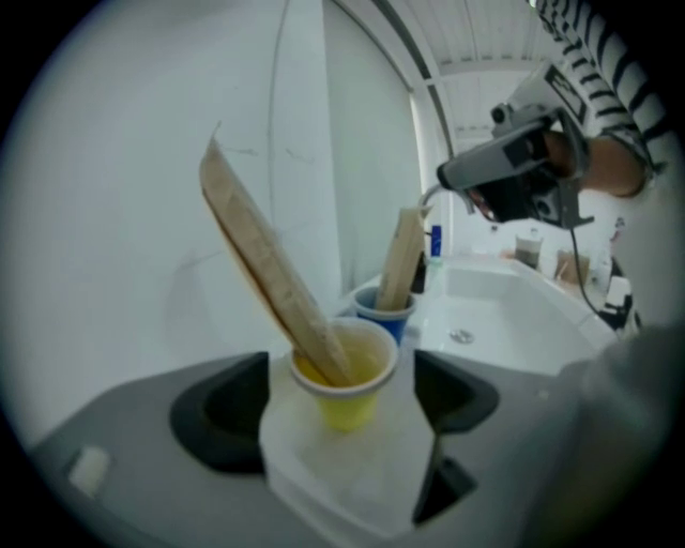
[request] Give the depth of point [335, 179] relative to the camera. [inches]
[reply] Roughly 16.5 inches.
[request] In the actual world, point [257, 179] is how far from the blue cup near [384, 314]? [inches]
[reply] I get 7.2 inches.
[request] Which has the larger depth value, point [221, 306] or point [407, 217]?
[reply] Point [407, 217], it's more distant.
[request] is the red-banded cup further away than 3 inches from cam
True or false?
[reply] I can't spot any red-banded cup.
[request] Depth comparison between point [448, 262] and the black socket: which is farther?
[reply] I can't answer that: there isn't a black socket in the photo.
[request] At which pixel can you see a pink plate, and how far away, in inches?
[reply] I can't find the pink plate in this picture.
